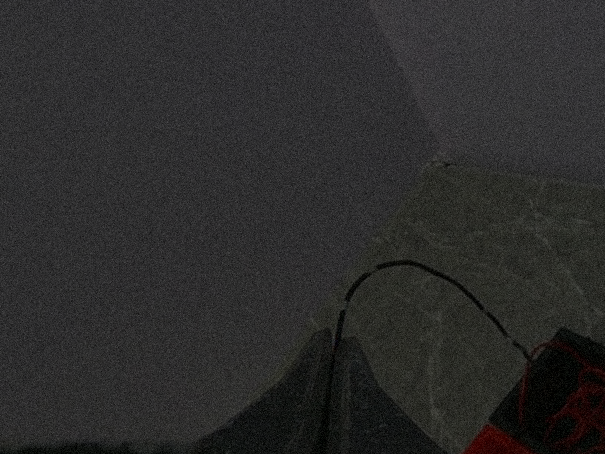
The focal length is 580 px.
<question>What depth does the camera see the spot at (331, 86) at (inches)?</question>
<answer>Roughly 32.1 inches</answer>
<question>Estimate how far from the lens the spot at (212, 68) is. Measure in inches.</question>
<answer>Roughly 27.8 inches</answer>
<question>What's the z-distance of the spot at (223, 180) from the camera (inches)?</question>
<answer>Roughly 29.1 inches</answer>
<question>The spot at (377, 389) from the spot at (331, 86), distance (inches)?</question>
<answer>Roughly 29.5 inches</answer>
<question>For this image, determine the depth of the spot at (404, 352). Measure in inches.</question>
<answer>Roughly 28.6 inches</answer>
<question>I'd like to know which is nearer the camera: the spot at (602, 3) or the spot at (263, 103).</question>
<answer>The spot at (602, 3)</answer>
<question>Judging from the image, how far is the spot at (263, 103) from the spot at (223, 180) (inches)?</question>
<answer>Roughly 4.4 inches</answer>
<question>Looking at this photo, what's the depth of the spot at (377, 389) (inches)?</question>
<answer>Roughly 3.9 inches</answer>
